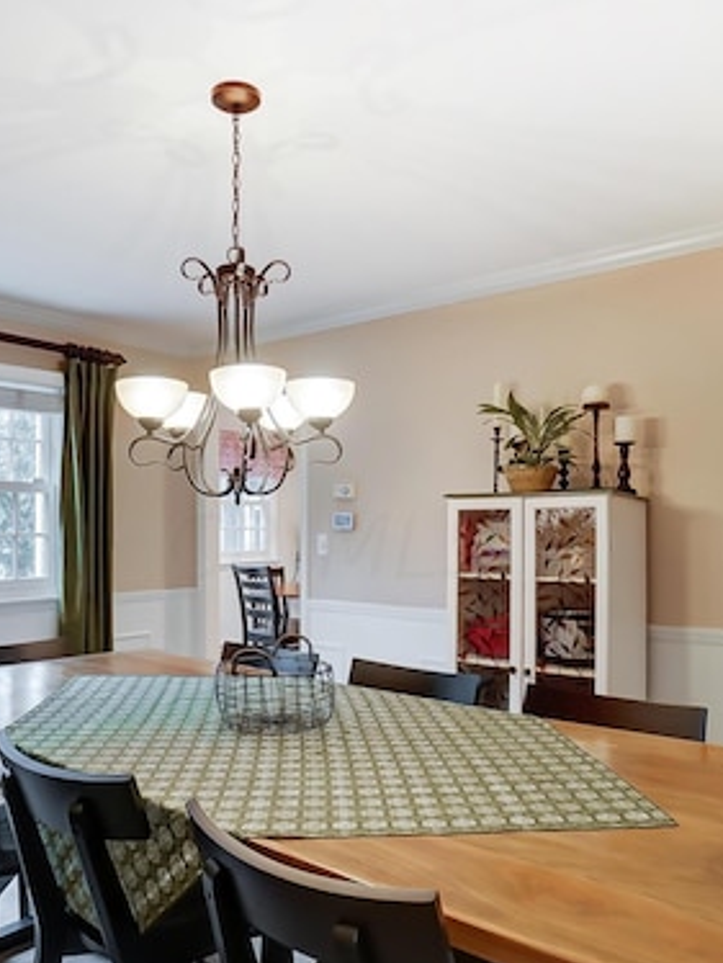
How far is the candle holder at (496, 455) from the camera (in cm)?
361.3
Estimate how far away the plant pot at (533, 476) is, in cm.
323.2
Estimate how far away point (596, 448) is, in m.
3.330
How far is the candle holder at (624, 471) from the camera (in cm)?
318.8
